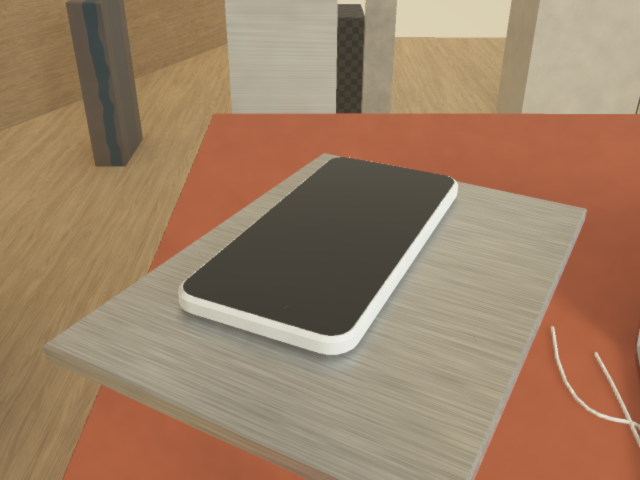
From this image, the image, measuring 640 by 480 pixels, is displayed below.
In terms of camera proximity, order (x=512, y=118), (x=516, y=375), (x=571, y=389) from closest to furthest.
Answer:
(x=516, y=375), (x=571, y=389), (x=512, y=118)

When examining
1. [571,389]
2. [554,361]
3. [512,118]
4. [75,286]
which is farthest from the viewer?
[75,286]

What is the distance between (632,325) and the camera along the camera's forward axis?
2.049ft

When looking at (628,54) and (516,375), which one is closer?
(516,375)

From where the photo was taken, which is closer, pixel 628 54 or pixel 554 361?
pixel 554 361

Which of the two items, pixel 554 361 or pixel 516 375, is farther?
pixel 554 361

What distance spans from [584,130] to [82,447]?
93.7 cm

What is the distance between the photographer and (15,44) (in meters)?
2.91

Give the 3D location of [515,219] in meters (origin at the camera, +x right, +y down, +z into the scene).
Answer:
(0.094, -0.010, 0.313)

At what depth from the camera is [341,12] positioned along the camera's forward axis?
2.85 meters

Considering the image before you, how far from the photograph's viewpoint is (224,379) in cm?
21.4

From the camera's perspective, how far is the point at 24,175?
8.241 feet

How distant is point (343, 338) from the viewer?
0.725ft

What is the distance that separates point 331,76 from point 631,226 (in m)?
1.08

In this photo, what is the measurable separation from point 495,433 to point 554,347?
128 mm

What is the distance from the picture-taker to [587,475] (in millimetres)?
469

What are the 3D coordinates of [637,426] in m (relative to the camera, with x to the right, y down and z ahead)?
(0.249, 0.146, 0.508)

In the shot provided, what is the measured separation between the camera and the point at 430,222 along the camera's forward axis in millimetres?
294

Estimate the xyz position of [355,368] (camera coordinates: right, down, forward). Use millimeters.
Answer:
(12, 43, 218)

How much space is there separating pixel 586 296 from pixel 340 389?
53.0 centimetres

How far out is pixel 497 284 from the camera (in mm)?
263

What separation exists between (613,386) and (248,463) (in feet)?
1.02

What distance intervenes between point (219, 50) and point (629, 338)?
13.177 ft
